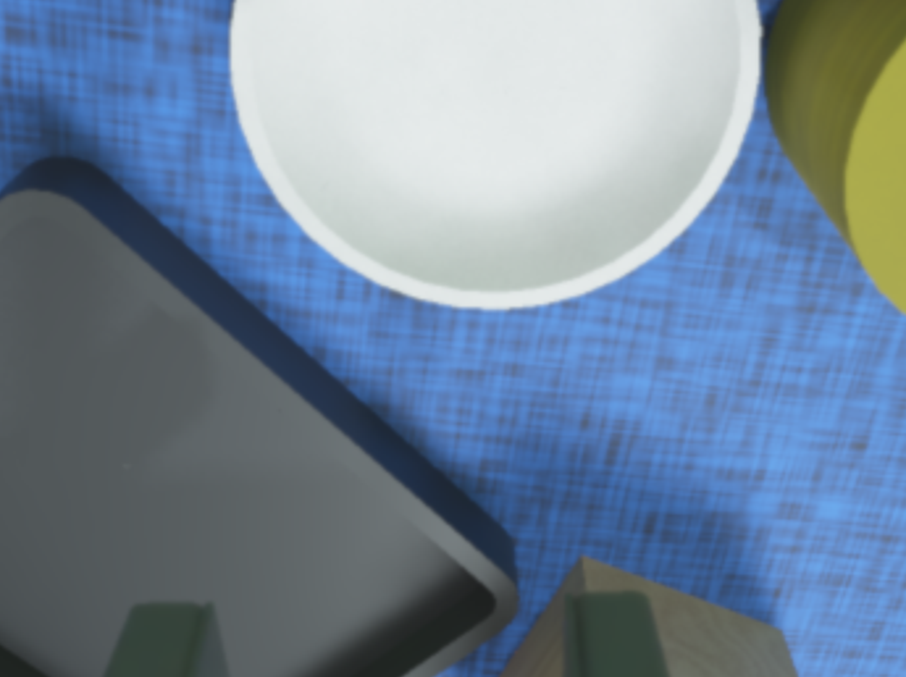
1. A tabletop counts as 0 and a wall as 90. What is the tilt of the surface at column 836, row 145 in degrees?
89
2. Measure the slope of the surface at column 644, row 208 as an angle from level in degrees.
50
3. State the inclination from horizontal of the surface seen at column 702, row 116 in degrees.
49
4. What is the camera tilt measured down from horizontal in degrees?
61
